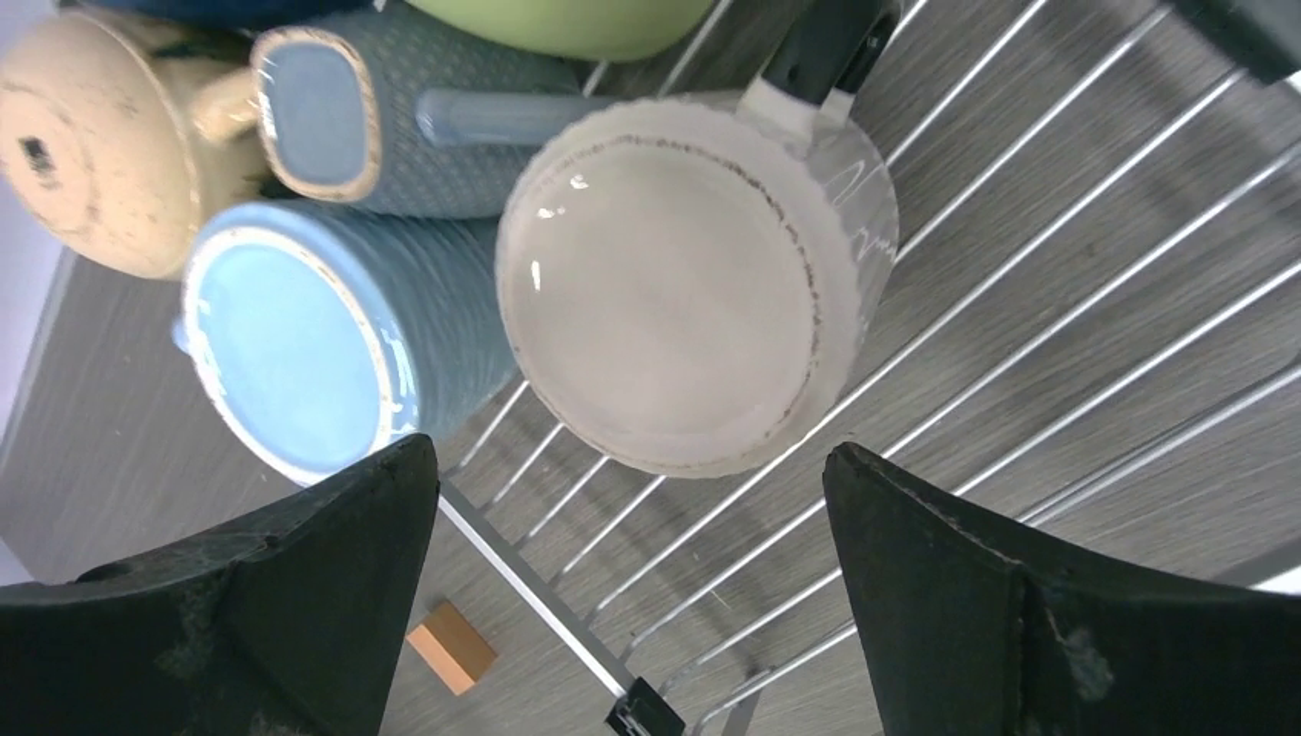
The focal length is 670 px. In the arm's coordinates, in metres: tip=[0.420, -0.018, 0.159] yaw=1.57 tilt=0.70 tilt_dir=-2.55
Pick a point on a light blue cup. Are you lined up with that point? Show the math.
Light blue cup: pixel (341, 336)
Where the gripper would land if lowered straight down: (647, 440)
Error right in the image ≈ -0.105 m
Error up in the image ≈ 0.013 m
Image right, in the arm's axes = (cos(yaw), sin(yaw)) = (cos(1.57), sin(1.57)) = (0.001, 1.000)
Image up, in the arm's axes = (-sin(yaw), cos(yaw)) = (-1.000, 0.001)
Move = error right * image right + error up * image up = -0.105 * (0.001, 1.000) + 0.013 * (-1.000, 0.001) = (-0.013, -0.105) m
New position = tip + move = (0.420, -0.018) + (-0.013, -0.105) = (0.407, -0.123) m
Length of the move = sqrt((-0.013)^2 + (-0.105)^2) = 0.106 m
Lined up (within 0.02 m)? 0.106 >= 0.02, so no
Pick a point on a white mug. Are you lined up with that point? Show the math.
White mug: pixel (697, 241)
Where the gripper would land if lowered straight down: (647, 440)
Error right in the image ≈ 0.012 m
Error up in the image ≈ 0.047 m
Image right, in the arm's axes = (cos(yaw), sin(yaw)) = (cos(1.57), sin(1.57)) = (0.001, 1.000)
Image up, in the arm's axes = (-sin(yaw), cos(yaw)) = (-1.000, 0.001)
Move = error right * image right + error up * image up = 0.012 * (0.001, 1.000) + 0.047 * (-1.000, 0.001) = (-0.047, 0.012) m
New position = tip + move = (0.420, -0.018) + (-0.047, 0.012) = (0.373, -0.006) m
Length of the move = sqrt((-0.047)^2 + 0.012^2) = 0.049 m
Lined up (within 0.02 m)? 0.049 >= 0.02, so no
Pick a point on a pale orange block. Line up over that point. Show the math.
Pale orange block: pixel (457, 655)
Where the gripper would land if lowered straight down: (647, 440)
Error right in the image ≈ -0.187 m
Error up in the image ≈ -0.226 m
Image right, in the arm's axes = (cos(yaw), sin(yaw)) = (cos(1.57), sin(1.57)) = (0.001, 1.000)
Image up, in the arm's axes = (-sin(yaw), cos(yaw)) = (-1.000, 0.001)
Move = error right * image right + error up * image up = -0.187 * (0.001, 1.000) + (-0.226) * (-1.000, 0.001) = (0.226, -0.187) m
New position = tip + move = (0.420, -0.018) + (0.226, -0.187) = (0.646, -0.205) m
Length of the move = sqrt(0.226^2 + (-0.187)^2) = 0.293 m
Already lined up (within 0.02 m)? 0.293 >= 0.02, so no
